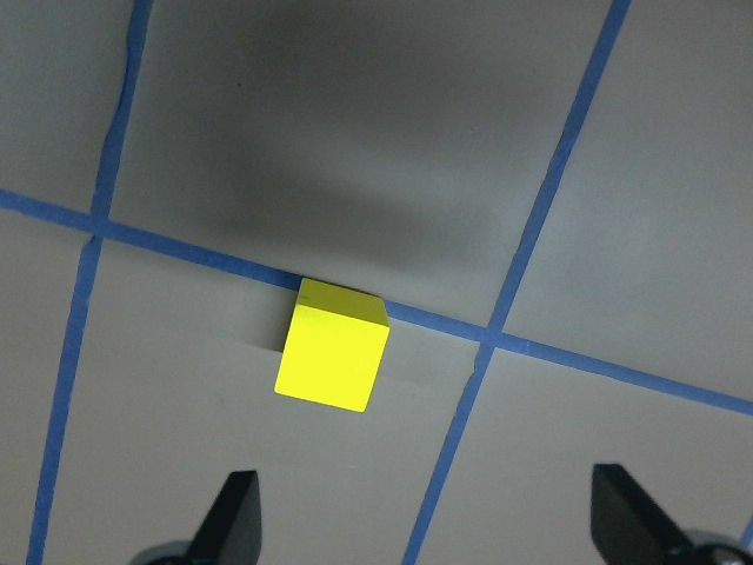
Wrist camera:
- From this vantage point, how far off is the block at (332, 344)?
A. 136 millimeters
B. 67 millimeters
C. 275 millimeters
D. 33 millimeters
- C.
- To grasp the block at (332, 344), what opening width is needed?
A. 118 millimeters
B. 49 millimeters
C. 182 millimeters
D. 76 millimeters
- B.
